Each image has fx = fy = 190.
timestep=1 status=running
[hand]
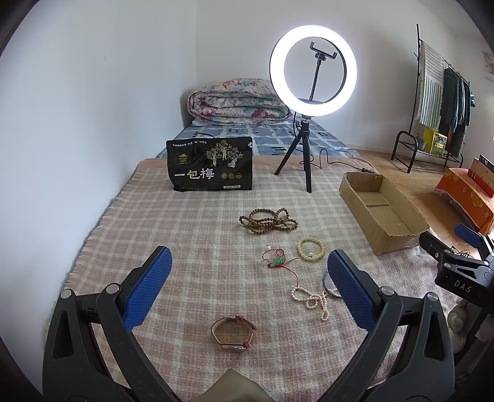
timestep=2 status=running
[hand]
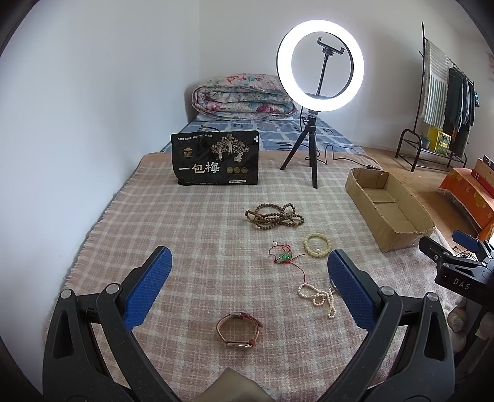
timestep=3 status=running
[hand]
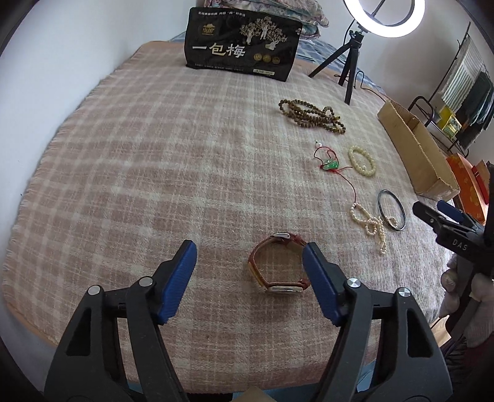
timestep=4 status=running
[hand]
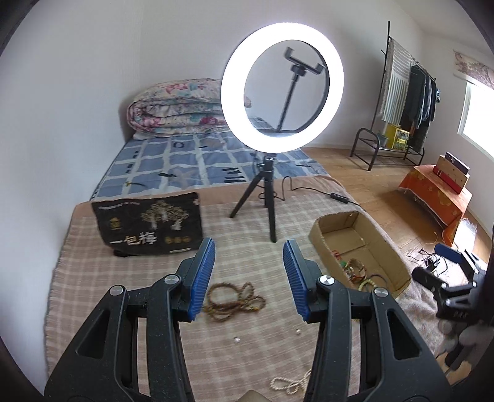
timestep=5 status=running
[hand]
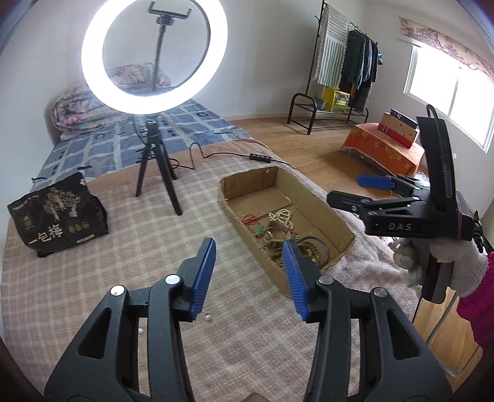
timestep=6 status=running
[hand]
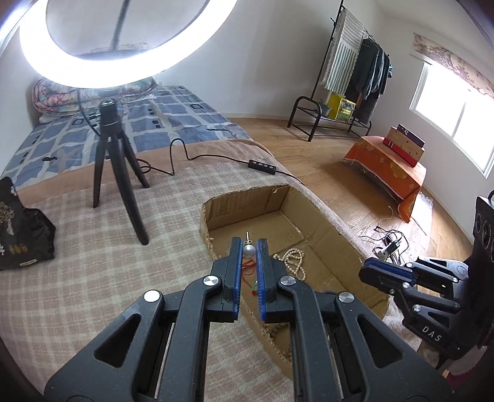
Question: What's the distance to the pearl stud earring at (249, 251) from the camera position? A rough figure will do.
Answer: About 12 cm from the camera.

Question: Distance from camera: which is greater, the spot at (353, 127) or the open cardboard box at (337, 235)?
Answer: Probably the spot at (353, 127).

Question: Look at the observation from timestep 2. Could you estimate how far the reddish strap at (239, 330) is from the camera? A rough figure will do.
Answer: It's roughly 22 cm from the lens.

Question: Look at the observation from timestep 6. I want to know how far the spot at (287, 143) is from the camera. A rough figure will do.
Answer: I'd say 150 cm.

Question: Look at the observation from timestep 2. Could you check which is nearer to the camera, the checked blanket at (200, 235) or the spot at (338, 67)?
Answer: the checked blanket at (200, 235)

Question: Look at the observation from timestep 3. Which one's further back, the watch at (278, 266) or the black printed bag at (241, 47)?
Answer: The black printed bag is farther.

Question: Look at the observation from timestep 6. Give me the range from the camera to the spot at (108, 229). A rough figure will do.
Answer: 24 cm, roughly.

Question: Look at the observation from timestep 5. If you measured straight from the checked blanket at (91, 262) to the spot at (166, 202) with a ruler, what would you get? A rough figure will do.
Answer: Around 22 cm, point to point.

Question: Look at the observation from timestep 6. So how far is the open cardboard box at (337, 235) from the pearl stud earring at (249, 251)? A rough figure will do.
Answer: They're about 19 cm apart.

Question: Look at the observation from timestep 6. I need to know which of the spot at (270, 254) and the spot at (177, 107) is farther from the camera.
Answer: The spot at (177, 107) is further.

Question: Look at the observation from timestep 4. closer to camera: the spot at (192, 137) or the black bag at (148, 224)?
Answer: The black bag at (148, 224) is in front.

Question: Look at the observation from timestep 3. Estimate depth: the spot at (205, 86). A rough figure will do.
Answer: Its depth is about 30 cm.

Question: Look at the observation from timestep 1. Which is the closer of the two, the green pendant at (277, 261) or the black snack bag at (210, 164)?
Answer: Pretty sure it's the green pendant.

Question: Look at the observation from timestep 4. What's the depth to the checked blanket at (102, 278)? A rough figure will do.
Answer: 30 cm from the camera.

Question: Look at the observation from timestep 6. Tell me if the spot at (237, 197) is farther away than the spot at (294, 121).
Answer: no

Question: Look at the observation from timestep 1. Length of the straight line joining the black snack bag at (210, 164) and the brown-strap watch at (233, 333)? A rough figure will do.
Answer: That's roughly 40 cm.

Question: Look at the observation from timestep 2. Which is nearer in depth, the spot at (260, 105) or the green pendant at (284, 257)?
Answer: Closer: the green pendant at (284, 257)

